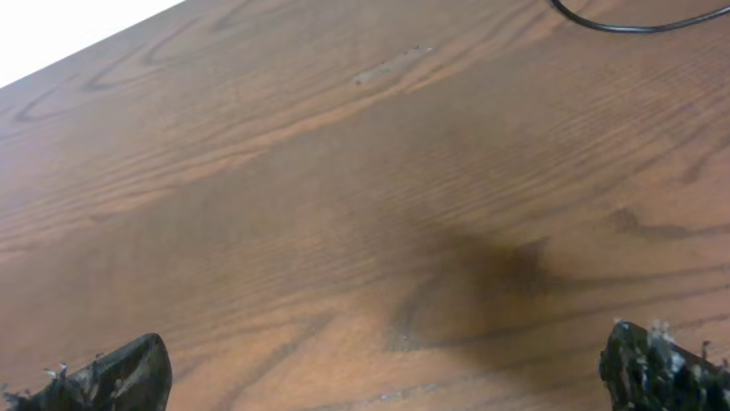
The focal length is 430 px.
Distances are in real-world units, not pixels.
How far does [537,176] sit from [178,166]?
34.8 cm

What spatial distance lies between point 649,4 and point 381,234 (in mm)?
305

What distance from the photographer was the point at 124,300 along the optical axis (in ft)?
1.260

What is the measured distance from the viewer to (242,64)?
507 mm

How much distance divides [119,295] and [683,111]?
483 mm

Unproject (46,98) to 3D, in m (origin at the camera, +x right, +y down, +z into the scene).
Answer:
(-0.445, -0.150, 0.613)

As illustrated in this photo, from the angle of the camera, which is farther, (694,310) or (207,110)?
(207,110)

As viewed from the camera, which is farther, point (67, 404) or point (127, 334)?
point (127, 334)

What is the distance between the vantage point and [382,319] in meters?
0.302

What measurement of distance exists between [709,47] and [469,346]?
0.296 meters

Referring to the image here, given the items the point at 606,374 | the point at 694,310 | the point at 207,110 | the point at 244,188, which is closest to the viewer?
the point at 606,374

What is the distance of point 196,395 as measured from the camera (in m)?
0.317

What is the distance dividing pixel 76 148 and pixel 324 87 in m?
0.322

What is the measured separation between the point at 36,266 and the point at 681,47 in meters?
0.622

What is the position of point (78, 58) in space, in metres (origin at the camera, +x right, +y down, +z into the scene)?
(-0.419, -0.216, 0.643)

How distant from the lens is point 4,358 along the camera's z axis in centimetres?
39.4

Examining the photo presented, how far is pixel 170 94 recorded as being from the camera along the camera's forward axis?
52.2 centimetres

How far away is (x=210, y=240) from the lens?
15.27 inches

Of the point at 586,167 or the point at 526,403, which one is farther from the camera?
the point at 586,167

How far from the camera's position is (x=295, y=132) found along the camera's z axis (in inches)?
16.66

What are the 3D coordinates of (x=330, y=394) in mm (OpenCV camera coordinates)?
(-23, 127, 287)

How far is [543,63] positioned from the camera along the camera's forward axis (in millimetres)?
371

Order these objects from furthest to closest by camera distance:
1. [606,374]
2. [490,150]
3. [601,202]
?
[490,150]
[601,202]
[606,374]
